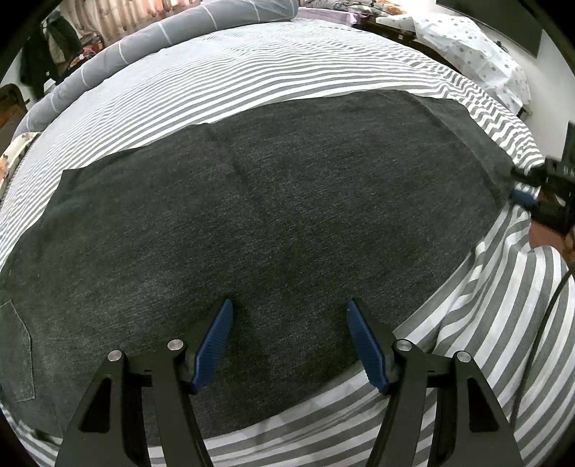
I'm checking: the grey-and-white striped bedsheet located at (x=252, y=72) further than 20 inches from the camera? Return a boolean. false
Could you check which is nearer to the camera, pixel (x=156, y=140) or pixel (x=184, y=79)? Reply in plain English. Pixel (x=156, y=140), I think.
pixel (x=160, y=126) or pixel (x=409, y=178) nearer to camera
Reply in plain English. Pretty sure it's pixel (x=409, y=178).
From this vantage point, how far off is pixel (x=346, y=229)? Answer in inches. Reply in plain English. Looks like 4.9 inches.
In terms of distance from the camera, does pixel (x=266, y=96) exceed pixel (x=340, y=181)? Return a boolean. true
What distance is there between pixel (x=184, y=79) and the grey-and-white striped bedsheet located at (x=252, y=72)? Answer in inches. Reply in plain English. The distance is about 4.6 inches.
